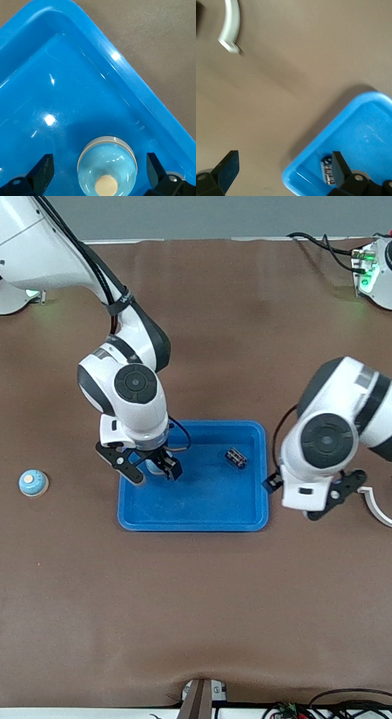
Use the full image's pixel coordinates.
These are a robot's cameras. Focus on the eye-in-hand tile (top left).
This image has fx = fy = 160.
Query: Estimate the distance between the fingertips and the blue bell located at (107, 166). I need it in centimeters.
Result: The gap is 2.1 cm.
